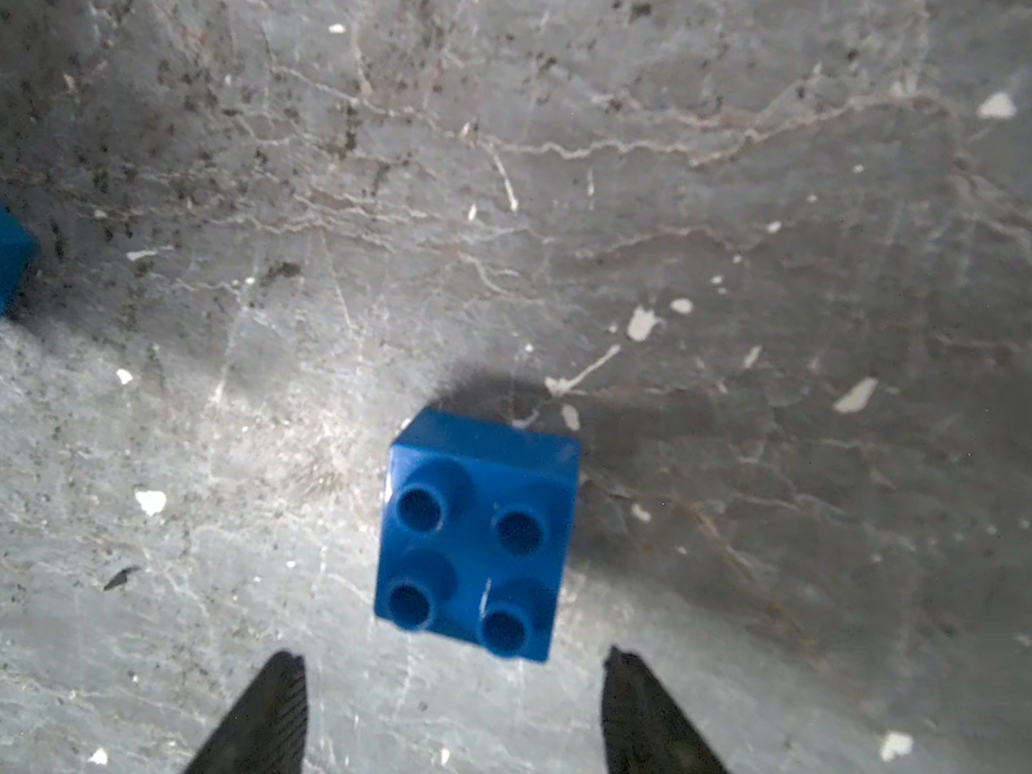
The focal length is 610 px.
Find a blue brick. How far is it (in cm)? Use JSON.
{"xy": [484, 481], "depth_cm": 9.8}
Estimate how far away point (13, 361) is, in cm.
14.1
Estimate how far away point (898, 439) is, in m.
0.10
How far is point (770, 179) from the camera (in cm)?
9.9
